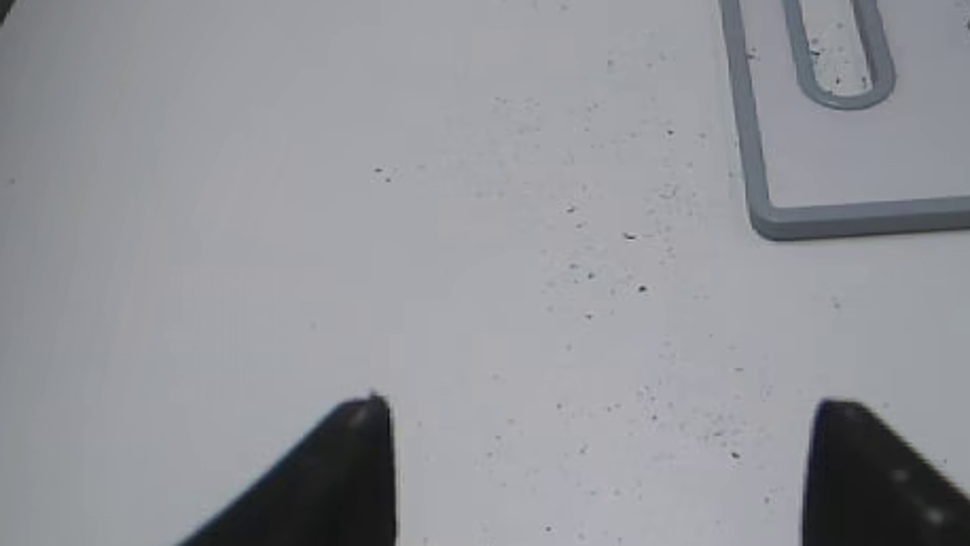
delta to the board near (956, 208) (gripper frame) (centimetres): right: 14; down: 7; forward: 27
